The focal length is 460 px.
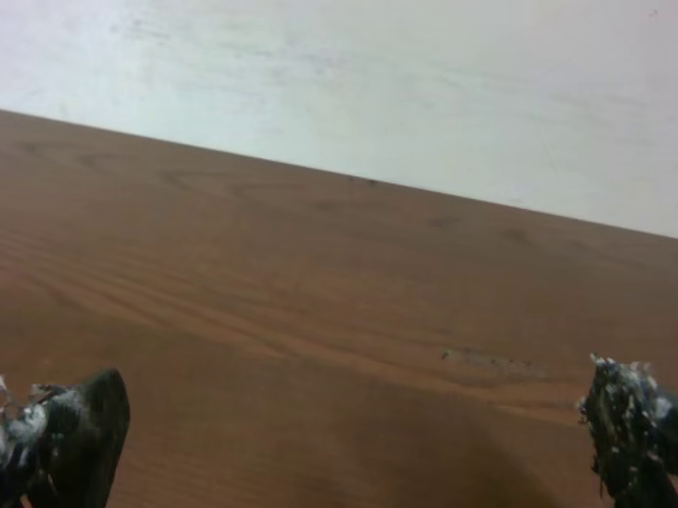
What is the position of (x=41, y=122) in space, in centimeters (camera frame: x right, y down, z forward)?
(-43.3, -19.3, 67.0)

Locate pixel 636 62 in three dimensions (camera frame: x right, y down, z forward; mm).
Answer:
(319, -205, 480)

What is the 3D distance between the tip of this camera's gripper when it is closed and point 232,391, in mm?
226

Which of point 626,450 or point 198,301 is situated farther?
point 198,301

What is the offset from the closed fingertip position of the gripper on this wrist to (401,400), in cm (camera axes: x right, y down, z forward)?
(4.1, 6.5, 21.6)

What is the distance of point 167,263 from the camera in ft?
1.355

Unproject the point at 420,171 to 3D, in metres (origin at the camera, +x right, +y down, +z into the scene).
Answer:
(0.105, -0.107, 0.592)

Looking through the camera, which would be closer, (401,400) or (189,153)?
(401,400)

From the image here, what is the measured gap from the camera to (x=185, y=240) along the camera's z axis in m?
0.445

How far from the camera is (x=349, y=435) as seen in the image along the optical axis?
0.929 feet

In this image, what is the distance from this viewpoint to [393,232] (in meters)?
0.504

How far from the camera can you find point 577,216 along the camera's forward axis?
0.574 m

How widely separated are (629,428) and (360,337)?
0.281 m

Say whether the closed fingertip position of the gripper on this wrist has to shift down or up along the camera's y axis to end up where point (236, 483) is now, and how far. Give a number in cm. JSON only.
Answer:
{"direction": "down", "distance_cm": 9.1}

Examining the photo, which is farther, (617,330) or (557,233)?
(557,233)

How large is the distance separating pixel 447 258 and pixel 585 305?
13.6 centimetres

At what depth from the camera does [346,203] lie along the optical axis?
548 mm

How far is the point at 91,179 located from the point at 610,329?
56.4 cm

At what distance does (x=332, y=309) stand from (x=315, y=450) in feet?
0.429

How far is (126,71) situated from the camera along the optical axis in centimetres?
62.1

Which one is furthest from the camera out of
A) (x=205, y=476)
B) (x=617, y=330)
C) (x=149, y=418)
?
(x=617, y=330)

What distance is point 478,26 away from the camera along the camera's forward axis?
498 mm

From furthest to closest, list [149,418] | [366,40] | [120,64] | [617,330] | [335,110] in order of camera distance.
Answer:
[120,64]
[335,110]
[366,40]
[617,330]
[149,418]

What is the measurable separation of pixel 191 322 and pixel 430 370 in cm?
18.3

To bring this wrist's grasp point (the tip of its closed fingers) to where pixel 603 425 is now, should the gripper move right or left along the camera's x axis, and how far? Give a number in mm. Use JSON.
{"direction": "right", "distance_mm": 51}

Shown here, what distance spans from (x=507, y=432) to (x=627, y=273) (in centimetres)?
28.8

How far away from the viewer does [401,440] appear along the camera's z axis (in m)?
0.284
